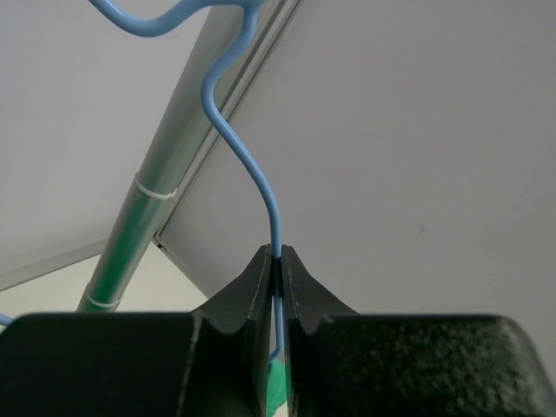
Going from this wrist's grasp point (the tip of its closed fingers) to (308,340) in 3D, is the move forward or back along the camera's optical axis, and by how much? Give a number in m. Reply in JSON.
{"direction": "back", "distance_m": 0.106}

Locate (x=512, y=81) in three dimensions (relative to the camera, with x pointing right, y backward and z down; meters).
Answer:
(0.293, -0.424, -0.167)

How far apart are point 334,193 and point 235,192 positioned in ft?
0.608

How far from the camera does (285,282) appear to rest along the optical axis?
0.102m

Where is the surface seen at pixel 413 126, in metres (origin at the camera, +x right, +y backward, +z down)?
(0.190, -0.483, -0.124)

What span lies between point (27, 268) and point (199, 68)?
476 mm

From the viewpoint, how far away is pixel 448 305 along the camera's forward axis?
51.5 cm

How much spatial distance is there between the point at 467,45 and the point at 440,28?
1.66 inches

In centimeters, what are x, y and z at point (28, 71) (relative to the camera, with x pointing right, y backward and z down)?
(-22.6, -30.2, -12.8)

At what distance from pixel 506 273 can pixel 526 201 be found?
103 millimetres

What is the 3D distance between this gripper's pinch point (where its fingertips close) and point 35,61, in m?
0.306

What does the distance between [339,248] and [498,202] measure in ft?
0.777

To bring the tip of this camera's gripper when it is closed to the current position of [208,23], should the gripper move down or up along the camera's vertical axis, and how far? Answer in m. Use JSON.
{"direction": "up", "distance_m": 0.089}

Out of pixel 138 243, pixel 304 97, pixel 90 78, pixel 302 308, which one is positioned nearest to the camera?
pixel 302 308

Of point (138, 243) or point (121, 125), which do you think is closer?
point (138, 243)

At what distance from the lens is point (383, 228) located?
0.531 metres

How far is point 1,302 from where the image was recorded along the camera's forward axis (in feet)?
1.350

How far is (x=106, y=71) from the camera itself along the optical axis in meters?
0.368

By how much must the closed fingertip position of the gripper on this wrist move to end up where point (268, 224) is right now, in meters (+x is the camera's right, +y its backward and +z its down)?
(-0.020, -0.462, 0.002)

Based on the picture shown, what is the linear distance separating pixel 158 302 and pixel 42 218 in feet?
0.682

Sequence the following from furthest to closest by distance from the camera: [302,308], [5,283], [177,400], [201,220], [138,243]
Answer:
[201,220]
[5,283]
[138,243]
[302,308]
[177,400]

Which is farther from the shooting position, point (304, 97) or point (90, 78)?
point (304, 97)

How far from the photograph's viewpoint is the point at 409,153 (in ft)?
1.615

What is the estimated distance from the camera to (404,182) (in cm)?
50.4

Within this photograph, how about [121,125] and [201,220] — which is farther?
[201,220]

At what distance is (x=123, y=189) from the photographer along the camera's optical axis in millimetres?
547

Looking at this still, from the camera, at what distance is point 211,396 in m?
0.042
